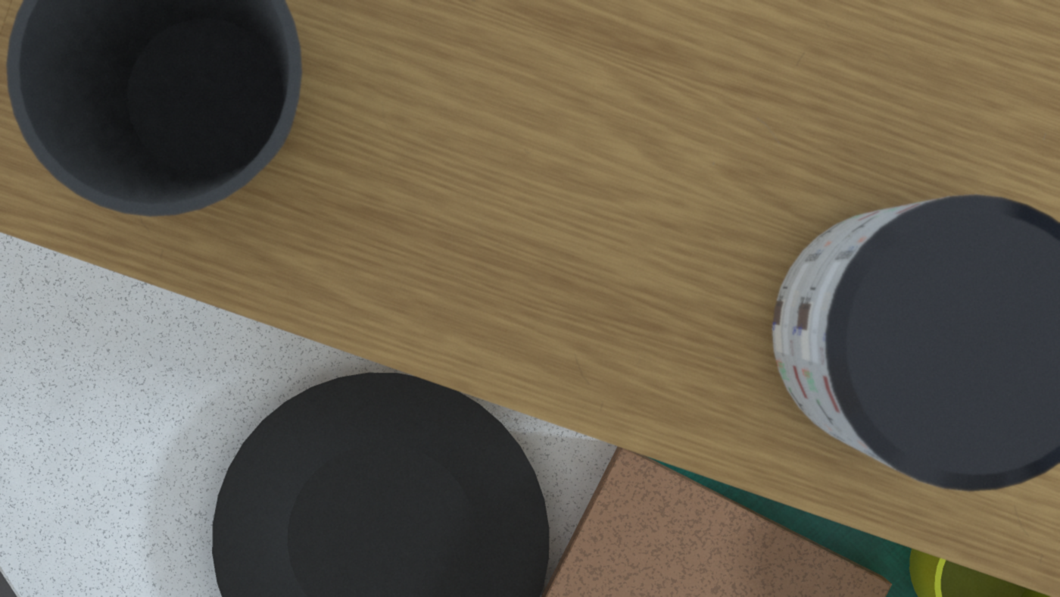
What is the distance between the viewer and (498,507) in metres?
1.213

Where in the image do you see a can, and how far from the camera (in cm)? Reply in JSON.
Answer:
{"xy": [931, 339], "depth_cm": 50.9}

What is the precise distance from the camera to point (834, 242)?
0.572 meters

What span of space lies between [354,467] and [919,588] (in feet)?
0.992

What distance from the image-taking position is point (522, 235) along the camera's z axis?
0.631 metres

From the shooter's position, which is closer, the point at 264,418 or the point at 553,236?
the point at 553,236

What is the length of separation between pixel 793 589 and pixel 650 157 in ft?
1.972

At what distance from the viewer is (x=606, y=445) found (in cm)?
122.3

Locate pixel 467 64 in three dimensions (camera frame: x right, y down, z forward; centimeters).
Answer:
(-1.7, -6.4, 63.0)

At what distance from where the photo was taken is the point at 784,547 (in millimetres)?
1192

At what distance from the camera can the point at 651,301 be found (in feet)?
2.070

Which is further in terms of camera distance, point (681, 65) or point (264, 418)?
point (264, 418)

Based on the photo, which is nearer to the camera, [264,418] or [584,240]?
[584,240]

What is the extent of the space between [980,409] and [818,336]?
4.1cm

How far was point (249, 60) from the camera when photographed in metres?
0.626

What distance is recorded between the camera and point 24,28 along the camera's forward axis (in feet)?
1.776

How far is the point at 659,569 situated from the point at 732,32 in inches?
23.64

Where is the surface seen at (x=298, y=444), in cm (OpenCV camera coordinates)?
(-12.2, 7.7, 121.3)
